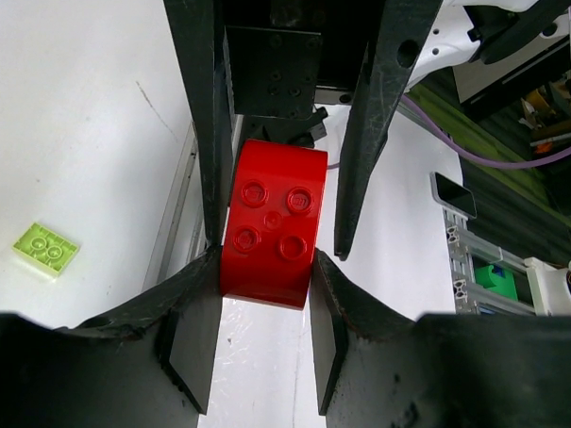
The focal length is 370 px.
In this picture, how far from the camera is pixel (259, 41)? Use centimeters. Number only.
15.4

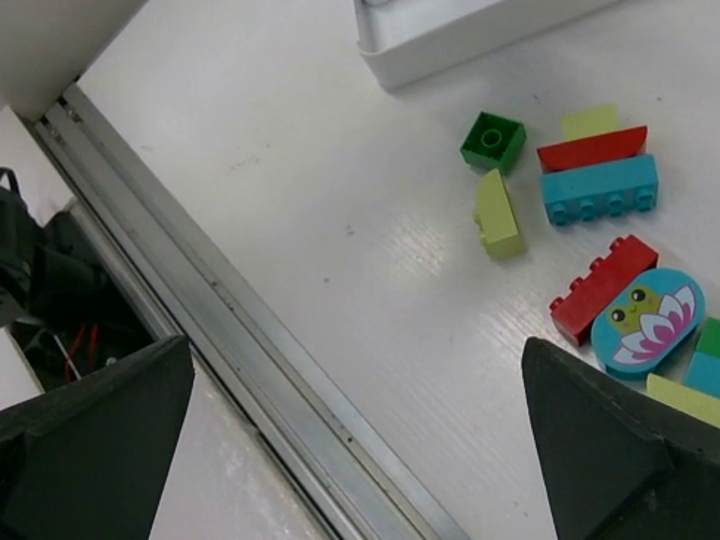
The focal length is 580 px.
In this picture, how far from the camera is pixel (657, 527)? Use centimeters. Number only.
7.7

